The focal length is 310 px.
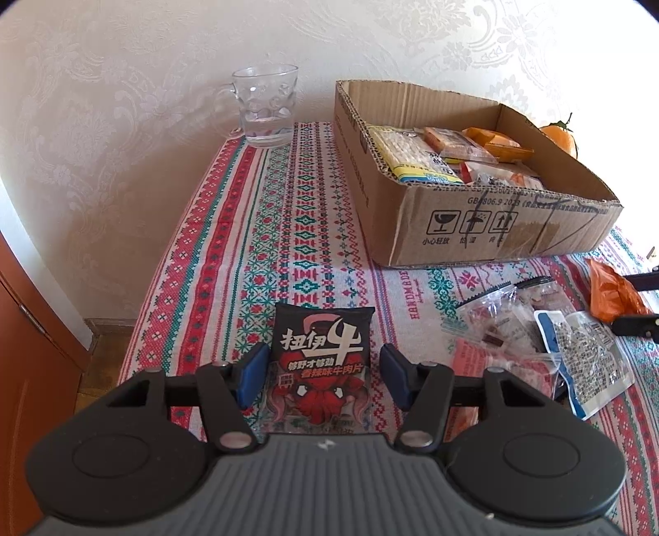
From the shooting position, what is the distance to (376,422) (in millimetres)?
140

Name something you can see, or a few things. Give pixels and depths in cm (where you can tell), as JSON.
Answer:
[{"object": "patterned tablecloth", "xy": [264, 231], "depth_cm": 23.8}, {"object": "black beef-snack packet", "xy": [322, 363], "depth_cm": 13.1}, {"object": "glass mug", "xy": [266, 109]}]

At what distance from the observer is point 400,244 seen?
18.8 centimetres

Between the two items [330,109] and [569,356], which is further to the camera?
[330,109]

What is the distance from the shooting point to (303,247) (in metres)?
0.225

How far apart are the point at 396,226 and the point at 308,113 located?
0.302m

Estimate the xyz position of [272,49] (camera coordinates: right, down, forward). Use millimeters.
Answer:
(-71, -297, 319)

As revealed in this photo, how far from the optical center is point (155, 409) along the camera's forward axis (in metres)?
0.067

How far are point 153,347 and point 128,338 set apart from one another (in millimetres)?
748

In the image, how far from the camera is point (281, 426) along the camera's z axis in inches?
5.03

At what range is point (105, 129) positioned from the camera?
1.167 feet

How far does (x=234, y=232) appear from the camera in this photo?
23.9 centimetres

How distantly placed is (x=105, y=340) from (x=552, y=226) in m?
1.019

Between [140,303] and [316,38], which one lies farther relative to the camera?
[140,303]

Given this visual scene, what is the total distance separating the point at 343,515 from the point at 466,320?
0.554 feet

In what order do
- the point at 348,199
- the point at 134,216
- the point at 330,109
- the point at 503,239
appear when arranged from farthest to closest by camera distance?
the point at 134,216 > the point at 330,109 > the point at 348,199 > the point at 503,239

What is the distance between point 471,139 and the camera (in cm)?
32.8

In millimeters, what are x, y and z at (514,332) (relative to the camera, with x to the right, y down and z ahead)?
(113, 34, 157)
